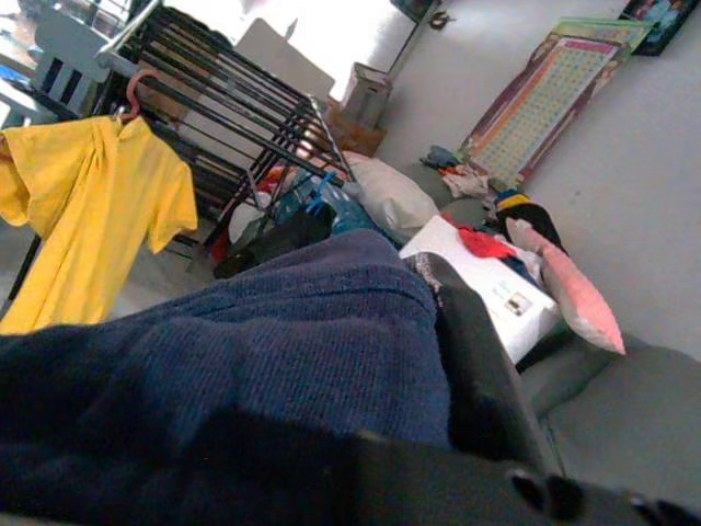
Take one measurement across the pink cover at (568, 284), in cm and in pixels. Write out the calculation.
True size ≈ 7.7 cm
Edges: (553, 295), (583, 275)
Apparent size = √((583 - 553)² + (295 - 275)²) = 36 px
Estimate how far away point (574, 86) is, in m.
1.566
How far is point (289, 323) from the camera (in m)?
0.068
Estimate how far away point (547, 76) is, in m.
1.698
